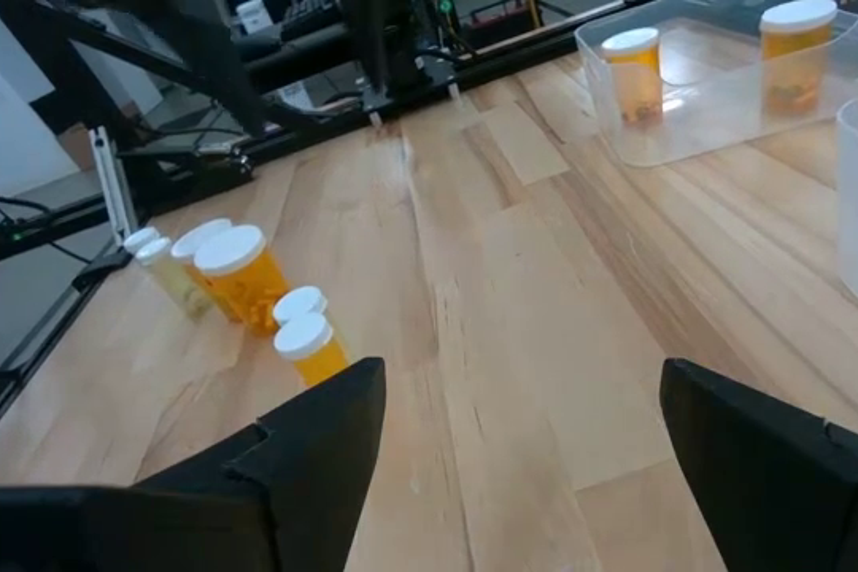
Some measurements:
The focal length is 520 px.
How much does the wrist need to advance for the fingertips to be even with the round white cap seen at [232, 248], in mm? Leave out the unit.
219
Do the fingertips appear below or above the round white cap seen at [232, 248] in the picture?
below
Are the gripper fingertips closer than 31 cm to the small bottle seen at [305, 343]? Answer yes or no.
yes
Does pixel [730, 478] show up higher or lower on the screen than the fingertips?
lower
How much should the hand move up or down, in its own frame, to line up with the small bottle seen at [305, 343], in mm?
down by 52
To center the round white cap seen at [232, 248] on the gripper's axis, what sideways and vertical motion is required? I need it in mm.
left by 170 and down by 36
